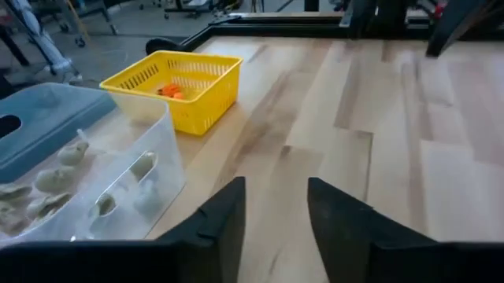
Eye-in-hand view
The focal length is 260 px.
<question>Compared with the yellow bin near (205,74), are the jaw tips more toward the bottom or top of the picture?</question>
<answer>The jaw tips are closer to the bottom edge than the yellow bin near (205,74).</answer>
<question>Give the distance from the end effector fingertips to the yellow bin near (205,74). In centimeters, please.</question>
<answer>Looks like 29.0 cm.</answer>
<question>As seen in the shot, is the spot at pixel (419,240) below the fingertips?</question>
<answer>Yes.</answer>
